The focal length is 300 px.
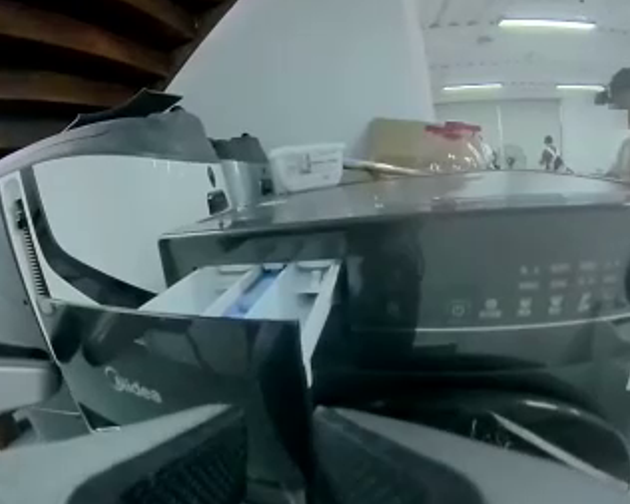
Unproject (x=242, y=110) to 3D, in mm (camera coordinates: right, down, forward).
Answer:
(-402, -815, 1605)

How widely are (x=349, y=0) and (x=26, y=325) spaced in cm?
197.9

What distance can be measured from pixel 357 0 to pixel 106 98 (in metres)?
1.47

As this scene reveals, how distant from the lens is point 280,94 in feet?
5.15

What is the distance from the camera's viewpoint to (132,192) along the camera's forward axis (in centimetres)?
47.4

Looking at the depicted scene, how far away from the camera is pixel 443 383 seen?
24.1cm

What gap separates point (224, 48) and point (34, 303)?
64.69 inches

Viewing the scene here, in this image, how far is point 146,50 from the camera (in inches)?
52.01

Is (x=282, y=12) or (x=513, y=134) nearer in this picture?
(x=282, y=12)

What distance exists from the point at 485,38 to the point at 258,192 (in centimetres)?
436.9

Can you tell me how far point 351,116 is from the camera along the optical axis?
159.8 cm

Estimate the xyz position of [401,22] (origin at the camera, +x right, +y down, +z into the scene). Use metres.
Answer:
(0.504, -1.263, 1.441)

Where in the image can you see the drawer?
(248,303)

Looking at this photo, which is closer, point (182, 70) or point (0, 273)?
point (0, 273)

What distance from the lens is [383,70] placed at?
59.98 inches

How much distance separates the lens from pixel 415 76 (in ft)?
5.02

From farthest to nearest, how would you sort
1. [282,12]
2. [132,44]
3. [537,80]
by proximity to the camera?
[537,80], [282,12], [132,44]

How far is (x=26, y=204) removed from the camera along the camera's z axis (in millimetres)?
423
